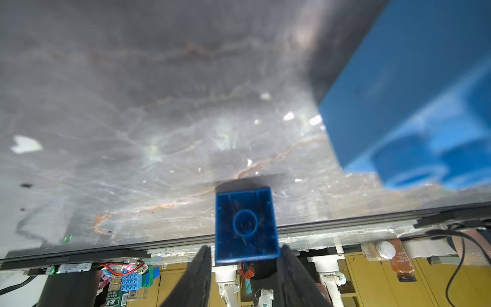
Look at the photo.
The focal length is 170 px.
Straight-line range from the fingertips to the dark blue square lego brick at <246, 234>: 2 centimetres.
